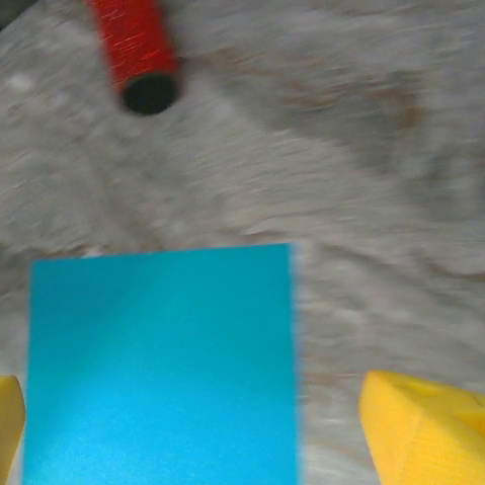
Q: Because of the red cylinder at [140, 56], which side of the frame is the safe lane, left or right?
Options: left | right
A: right
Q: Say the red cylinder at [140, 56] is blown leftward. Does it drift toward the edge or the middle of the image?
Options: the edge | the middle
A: the edge
